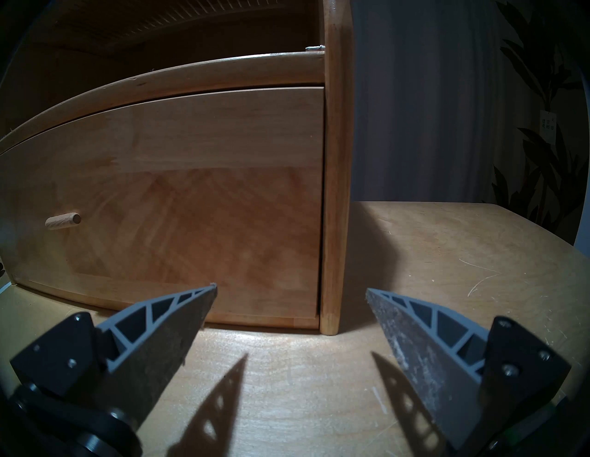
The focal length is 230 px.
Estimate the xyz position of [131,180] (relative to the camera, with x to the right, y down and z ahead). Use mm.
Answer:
(-94, -27, 122)

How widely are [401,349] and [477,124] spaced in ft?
3.883

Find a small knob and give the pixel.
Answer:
[62, 220]

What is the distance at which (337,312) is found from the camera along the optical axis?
0.148 m

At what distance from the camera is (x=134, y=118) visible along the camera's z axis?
10.8cm

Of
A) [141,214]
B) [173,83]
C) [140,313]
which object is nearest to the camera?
[140,313]

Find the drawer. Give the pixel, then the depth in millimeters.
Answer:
[191, 191], 122 millimeters

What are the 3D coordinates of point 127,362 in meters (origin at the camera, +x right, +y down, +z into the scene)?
(-0.045, 0.037, 0.053)

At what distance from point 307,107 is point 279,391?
150 millimetres

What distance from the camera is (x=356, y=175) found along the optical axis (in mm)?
931

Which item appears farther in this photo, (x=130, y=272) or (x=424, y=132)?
(x=424, y=132)

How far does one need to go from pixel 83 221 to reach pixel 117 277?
0.157 feet

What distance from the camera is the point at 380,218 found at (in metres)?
0.378

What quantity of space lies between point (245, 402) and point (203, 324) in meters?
0.070

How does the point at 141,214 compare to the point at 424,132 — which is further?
the point at 424,132

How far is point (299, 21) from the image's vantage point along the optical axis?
0.291m

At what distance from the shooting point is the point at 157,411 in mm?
100

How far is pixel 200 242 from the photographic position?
134 millimetres

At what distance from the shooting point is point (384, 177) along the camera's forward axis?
928mm
